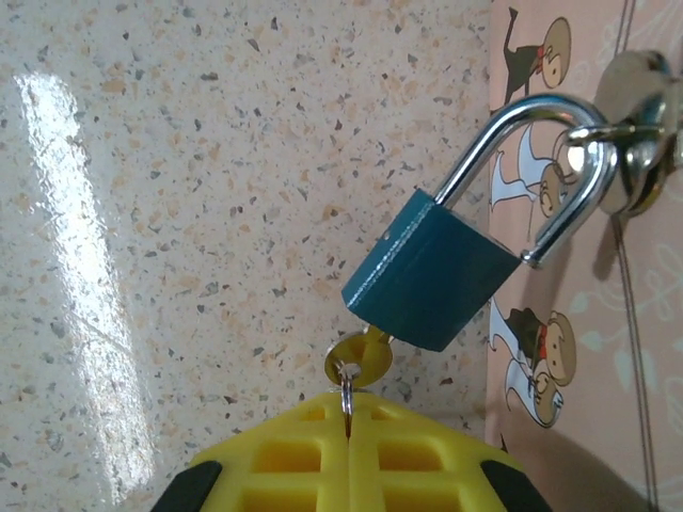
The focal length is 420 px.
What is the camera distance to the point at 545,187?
0.085 meters

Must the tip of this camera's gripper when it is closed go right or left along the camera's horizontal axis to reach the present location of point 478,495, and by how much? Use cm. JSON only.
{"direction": "right", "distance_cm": 1.7}

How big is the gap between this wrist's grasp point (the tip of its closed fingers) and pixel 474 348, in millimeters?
44

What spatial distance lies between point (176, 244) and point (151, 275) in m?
0.011

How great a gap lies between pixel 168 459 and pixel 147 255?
0.056 meters

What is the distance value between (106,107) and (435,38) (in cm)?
8.9

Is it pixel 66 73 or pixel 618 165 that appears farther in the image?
pixel 66 73

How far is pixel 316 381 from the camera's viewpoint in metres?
0.114

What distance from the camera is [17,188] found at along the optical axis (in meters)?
0.106

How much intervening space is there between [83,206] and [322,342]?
72 mm

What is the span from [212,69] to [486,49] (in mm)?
73

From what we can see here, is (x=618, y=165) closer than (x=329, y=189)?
Yes

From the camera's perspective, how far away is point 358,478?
0.060m

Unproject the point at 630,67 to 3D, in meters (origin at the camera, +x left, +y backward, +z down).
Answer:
(-0.042, -0.060, -0.028)

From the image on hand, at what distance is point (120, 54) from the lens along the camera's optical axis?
10.6 cm

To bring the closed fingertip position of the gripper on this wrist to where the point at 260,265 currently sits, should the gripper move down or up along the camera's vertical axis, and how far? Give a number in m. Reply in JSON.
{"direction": "up", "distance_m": 0.033}

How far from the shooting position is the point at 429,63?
112 mm

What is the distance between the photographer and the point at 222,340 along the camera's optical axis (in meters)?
0.112

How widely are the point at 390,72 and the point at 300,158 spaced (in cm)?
3.3

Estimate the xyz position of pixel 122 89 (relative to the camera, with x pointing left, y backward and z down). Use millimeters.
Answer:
(57, -107, -44)

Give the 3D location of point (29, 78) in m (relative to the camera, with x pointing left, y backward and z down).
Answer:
(0.080, -0.105, -0.046)

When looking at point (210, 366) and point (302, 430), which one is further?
point (210, 366)

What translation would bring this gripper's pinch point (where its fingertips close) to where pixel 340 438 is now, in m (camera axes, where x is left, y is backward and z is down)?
(0.002, 0.022, -0.004)

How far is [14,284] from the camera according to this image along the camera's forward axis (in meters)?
0.107

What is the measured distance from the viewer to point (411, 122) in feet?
0.369
